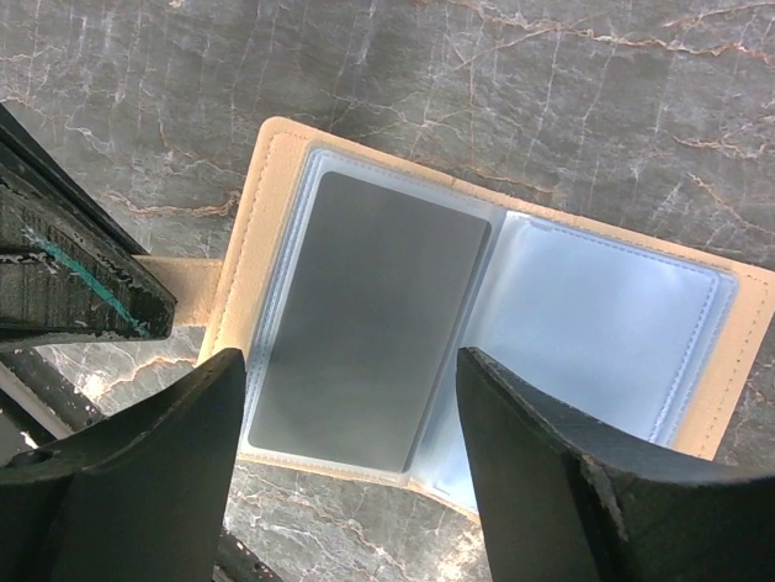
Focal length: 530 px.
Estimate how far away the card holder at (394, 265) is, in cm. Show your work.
Physical size: about 15.2 cm
Opposite edges: (221, 274), (722, 432)
Size in pixels = sqrt((722 - 221)^2 + (432 - 274)^2) = 525 px
Depth = focal length * physical size / size in pixels = 530 * 15.2 / 525 = 15.3 cm
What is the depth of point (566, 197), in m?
0.165
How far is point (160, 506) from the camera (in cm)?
8.4
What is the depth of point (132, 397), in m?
0.223
